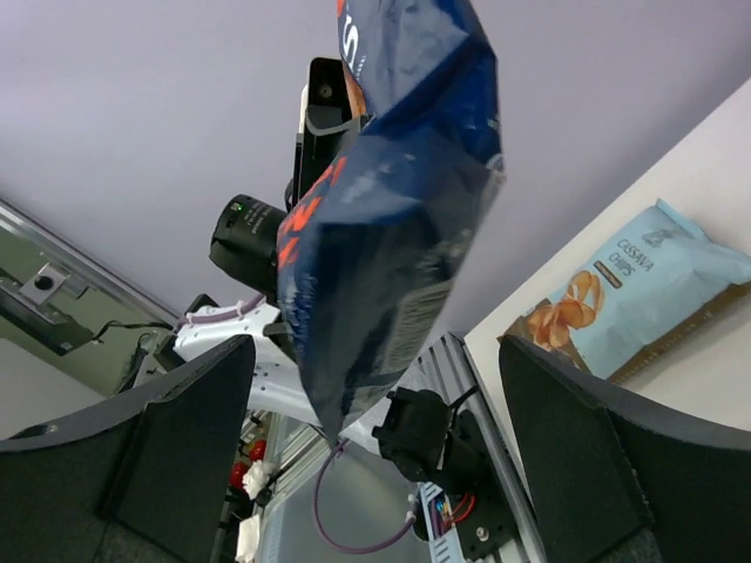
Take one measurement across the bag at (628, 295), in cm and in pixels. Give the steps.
True size ~ 12.6 cm
Opposite edges: (593, 256), (672, 345)
Size in pixels = sqrt((672 - 593)**2 + (345 - 256)**2) = 119 px
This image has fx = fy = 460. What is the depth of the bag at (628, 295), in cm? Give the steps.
Depth = focal length * true size / size in pixels = 460 * 12.6 / 119 = 48.7 cm
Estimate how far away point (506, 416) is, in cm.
59.8
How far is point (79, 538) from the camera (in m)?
0.07
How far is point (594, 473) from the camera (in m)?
0.09
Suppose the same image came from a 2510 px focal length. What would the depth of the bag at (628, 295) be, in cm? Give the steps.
Depth = focal length * true size / size in pixels = 2510 * 12.6 / 119 = 265.8 cm
